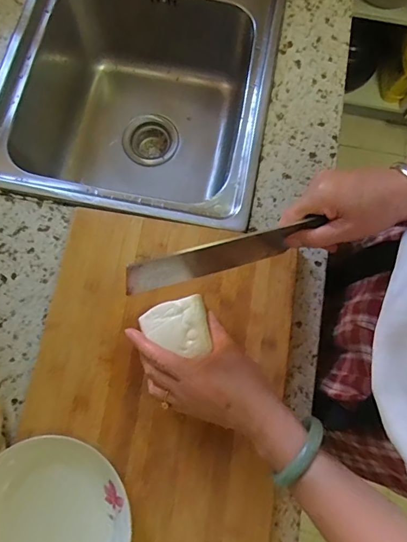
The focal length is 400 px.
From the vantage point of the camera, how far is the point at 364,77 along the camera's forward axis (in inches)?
47.18

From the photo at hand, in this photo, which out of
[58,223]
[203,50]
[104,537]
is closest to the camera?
[104,537]

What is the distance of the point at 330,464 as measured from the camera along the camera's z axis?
37.1cm

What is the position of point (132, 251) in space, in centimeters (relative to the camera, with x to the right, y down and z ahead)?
(-9.0, -2.7, 51.1)

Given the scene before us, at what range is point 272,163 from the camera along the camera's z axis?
55.2cm

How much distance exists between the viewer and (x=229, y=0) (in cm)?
60.1

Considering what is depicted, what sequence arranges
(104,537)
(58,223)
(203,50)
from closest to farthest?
(104,537), (58,223), (203,50)

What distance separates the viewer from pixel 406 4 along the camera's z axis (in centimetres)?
91.6

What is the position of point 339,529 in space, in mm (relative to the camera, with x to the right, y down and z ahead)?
(107, 201, 353)

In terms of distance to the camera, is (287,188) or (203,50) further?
(203,50)

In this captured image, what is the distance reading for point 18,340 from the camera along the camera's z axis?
1.688 ft

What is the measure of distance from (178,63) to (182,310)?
1.768 feet

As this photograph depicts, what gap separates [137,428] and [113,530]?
96 mm

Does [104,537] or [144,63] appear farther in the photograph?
[144,63]

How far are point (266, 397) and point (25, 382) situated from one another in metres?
0.297

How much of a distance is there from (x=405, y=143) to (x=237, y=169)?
1106 millimetres

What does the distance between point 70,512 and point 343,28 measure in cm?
73.3

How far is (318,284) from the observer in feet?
1.756

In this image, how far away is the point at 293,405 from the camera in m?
0.516

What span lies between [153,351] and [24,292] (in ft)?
0.698

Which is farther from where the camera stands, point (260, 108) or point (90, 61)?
point (90, 61)

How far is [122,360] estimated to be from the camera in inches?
19.26

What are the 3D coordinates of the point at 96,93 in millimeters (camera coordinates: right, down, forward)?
(-222, -367, 785)
